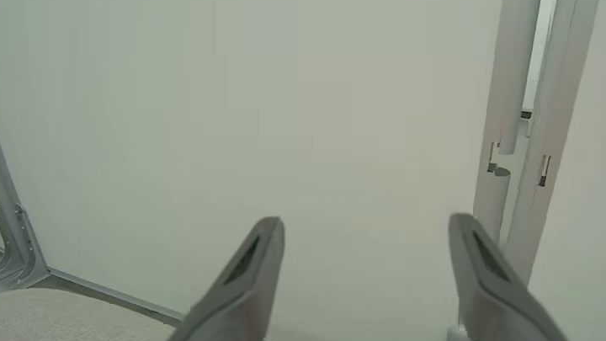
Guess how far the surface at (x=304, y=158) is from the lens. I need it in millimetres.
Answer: About 576 mm
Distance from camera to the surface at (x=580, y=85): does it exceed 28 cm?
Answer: Yes
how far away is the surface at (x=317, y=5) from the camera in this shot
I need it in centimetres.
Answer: About 49.7 cm
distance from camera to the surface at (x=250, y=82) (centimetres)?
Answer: About 57.8 cm
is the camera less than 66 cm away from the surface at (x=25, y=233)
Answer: No
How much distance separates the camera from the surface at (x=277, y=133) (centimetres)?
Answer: About 58.4 cm
